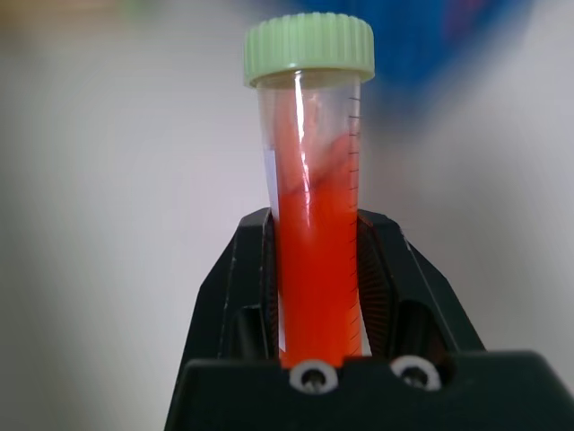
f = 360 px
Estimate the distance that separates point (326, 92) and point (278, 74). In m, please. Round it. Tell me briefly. Roughly 0.01m.
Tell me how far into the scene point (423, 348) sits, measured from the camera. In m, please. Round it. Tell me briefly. 0.06m, roughly.
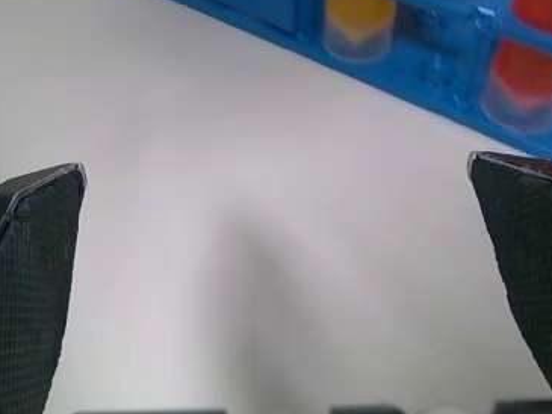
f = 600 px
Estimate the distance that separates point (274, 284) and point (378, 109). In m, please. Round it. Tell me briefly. Roughly 0.08m.
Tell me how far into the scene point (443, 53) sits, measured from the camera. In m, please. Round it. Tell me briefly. 0.23m, roughly.
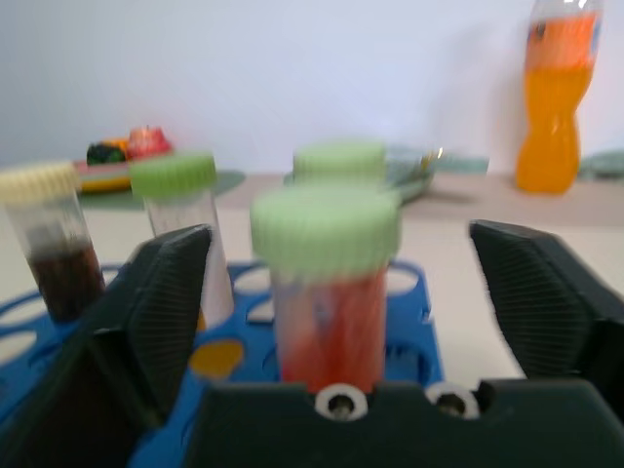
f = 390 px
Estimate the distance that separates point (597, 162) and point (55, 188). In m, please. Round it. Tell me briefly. Roughly 0.53m.
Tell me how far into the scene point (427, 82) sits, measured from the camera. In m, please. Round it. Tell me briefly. 0.51m, roughly.
